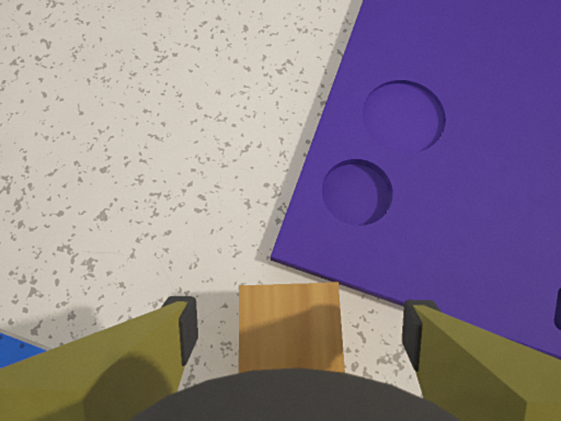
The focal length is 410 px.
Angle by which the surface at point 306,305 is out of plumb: 90 deg
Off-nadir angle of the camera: 18 deg
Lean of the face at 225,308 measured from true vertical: 90 deg
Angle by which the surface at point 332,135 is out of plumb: 90 deg
